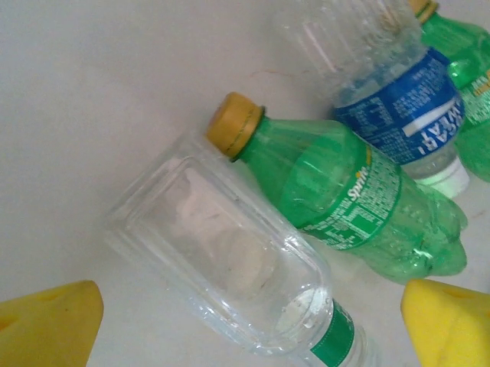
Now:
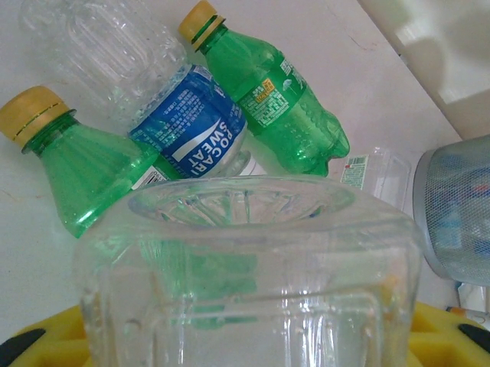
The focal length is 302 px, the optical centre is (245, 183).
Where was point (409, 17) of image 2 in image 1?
out of view
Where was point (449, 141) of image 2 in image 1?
out of view
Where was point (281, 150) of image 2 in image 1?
[484, 151]
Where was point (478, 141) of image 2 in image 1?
out of view
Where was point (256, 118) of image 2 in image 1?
[467, 113]
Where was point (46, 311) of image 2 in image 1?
hidden
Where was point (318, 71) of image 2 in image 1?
out of view
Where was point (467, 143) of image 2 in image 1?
out of view
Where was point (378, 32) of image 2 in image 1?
out of view
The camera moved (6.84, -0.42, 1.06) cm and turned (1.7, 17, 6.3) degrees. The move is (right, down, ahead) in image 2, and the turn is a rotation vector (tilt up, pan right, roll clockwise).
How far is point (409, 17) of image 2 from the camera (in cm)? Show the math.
Match in image 1: out of view, so can't triangulate
Estimated depth ≈ 45.1 cm
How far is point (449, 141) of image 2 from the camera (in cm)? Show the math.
Match in image 1: out of view, so can't triangulate
Estimated depth ≈ 55.1 cm
